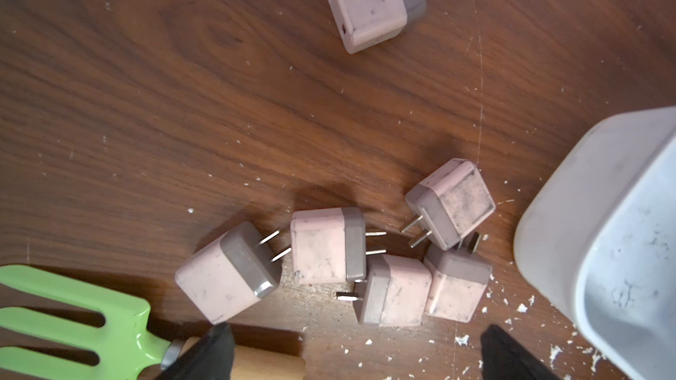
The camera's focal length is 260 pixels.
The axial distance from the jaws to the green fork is 3 centimetres.
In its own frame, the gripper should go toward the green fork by 14 centimetres left and 7 centimetres down.
